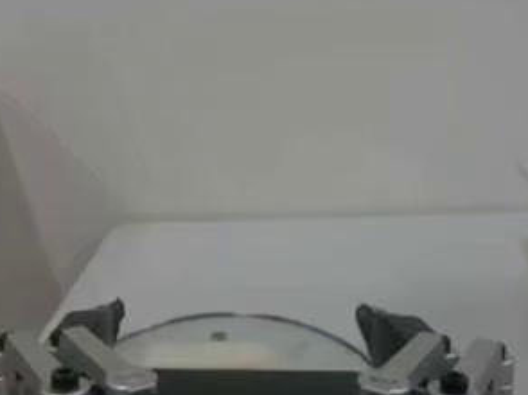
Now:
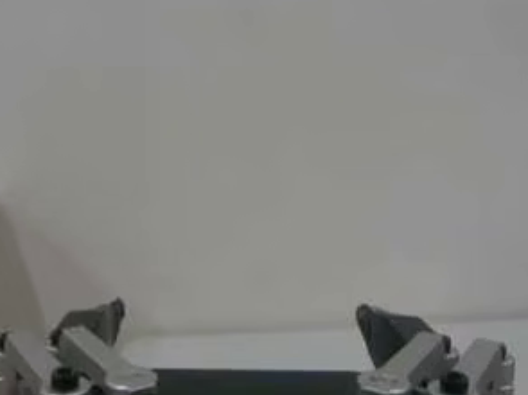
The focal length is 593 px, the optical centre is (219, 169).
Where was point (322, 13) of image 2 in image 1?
out of view
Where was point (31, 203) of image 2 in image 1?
[15, 86]
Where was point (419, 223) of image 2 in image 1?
[405, 115]
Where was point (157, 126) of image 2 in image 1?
[145, 8]
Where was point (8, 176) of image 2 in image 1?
out of view
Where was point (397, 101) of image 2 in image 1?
out of view
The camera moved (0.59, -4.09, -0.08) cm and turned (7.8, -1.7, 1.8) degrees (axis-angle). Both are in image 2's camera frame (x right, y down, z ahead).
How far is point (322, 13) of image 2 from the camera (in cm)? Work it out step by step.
Match in image 1: out of view, so can't triangulate
Depth by eye ≈ 69.0 cm
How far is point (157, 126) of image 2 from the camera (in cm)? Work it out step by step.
Match in image 1: (145, 8)
Lens distortion: small
With the camera's turn undone = (145, 8) rotated by (-7.8, 1.7, -1.8) degrees = (161, 94)
Shift in y = 94 - 126 = -32 px
Pixels from centre = 94 - 169 = -75 px
Depth = (focal length * move down - pixels from centre * move ahead) / shift = (593 * (-4.09) - (-75) * (-0.08)) / (-32) = (-2425.37 - 6) / (-32) = -2431.37 / (-32) = 76.0 cm
